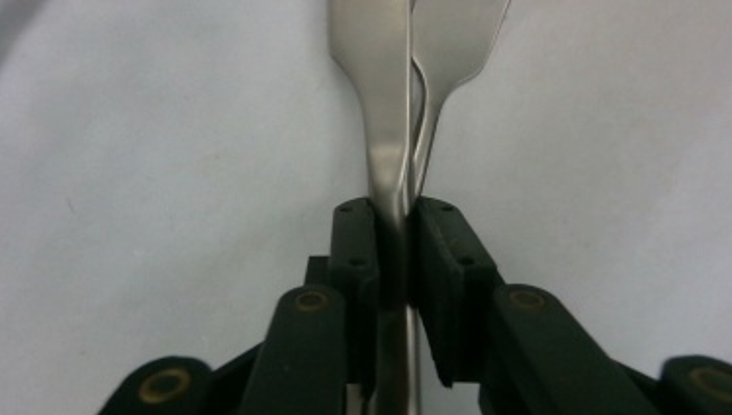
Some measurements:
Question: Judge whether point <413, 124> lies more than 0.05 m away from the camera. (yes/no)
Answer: Yes

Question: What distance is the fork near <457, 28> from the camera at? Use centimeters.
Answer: Approx. 10 cm

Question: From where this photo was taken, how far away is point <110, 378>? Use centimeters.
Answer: Approx. 11 cm

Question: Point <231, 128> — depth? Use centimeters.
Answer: Approx. 11 cm

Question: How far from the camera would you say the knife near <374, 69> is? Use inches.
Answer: Approx. 4 in

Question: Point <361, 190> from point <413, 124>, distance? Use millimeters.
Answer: Approx. 21 mm

